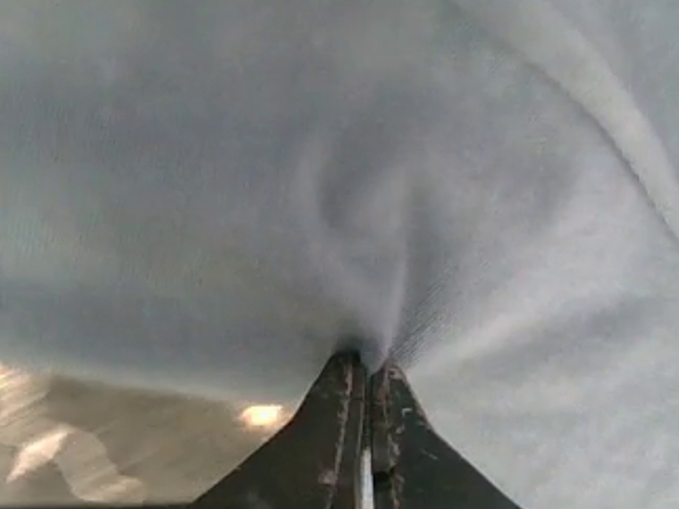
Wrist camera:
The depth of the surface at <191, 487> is 16.0 cm.
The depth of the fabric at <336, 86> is 13.4 cm.
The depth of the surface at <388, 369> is 14.4 cm.
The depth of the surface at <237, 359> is 14.4 cm.
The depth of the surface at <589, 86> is 15.2 cm.
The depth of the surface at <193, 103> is 12.7 cm.
